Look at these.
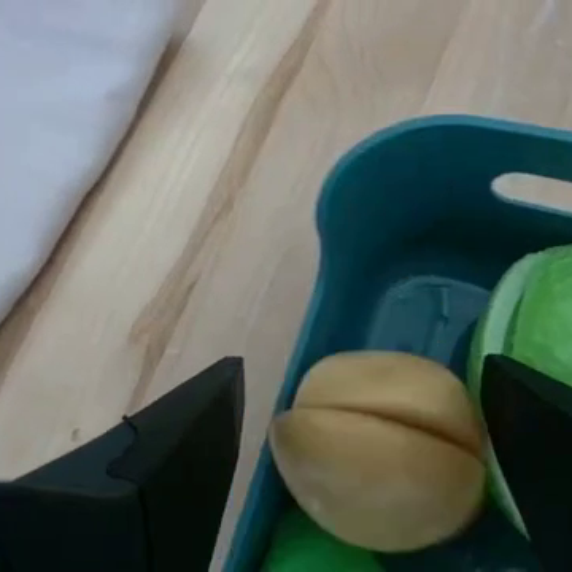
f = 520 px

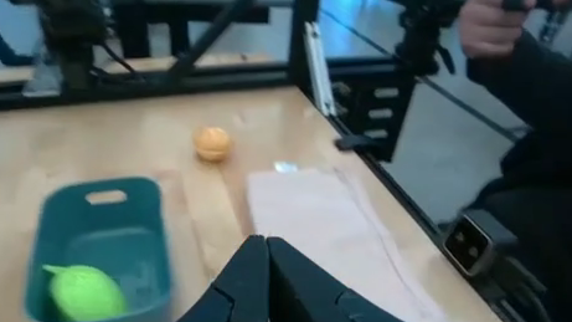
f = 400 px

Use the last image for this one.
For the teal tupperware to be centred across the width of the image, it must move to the right.
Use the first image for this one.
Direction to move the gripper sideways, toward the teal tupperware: right.
